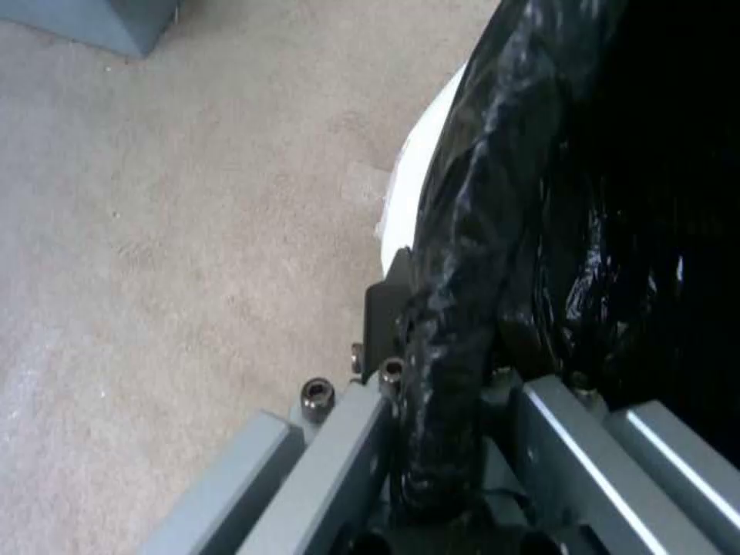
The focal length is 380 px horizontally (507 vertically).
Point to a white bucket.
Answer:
(413,186)

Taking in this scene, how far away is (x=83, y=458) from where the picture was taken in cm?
43.5

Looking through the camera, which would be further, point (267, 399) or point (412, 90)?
point (412, 90)

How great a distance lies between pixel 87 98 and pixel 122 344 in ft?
1.11

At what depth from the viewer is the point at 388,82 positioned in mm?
528

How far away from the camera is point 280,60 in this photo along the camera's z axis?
1.854 ft

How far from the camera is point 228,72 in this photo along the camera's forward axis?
0.57 metres

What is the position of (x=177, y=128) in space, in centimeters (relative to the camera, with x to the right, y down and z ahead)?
(-28.5, -17.0, 55.5)

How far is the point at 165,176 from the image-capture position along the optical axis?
0.53 m

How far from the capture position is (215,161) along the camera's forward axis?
52.9cm

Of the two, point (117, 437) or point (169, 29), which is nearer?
point (117, 437)

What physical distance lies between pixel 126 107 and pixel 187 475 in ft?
1.44

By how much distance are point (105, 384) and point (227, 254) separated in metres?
0.19

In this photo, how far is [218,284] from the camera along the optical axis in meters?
0.48

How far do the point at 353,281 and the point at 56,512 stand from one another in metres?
0.39

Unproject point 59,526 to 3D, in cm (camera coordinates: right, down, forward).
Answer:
(-34.6, 20.5, 41.6)

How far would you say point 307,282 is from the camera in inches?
18.23

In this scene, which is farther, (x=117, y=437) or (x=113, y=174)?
(x=113, y=174)
